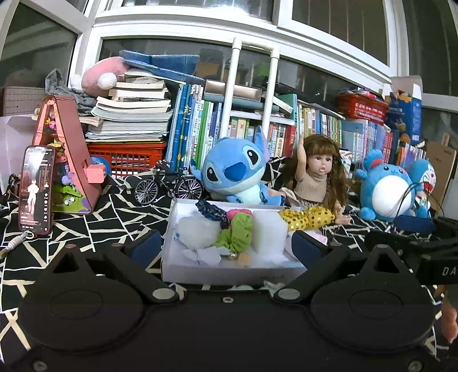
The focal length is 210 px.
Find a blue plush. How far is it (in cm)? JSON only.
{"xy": [232, 169], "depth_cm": 44.9}
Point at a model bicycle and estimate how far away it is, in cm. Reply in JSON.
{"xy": [180, 186], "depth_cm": 52.0}
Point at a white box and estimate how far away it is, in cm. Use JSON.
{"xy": [179, 269], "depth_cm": 25.3}
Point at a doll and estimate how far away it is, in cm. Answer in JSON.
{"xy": [314, 174], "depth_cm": 54.7}
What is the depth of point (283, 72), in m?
0.813
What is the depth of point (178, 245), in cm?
34.1
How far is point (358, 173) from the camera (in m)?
0.599
